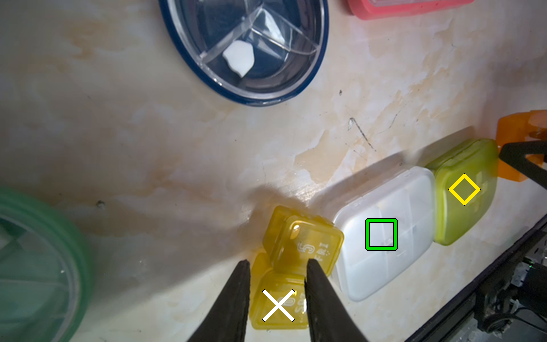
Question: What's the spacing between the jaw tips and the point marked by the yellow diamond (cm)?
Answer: approximately 17.9cm

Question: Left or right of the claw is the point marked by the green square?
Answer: right

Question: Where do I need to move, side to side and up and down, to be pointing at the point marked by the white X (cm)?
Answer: 0.2cm to the right; 1.7cm down

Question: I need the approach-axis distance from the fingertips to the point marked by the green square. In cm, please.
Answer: approximately 3.4cm

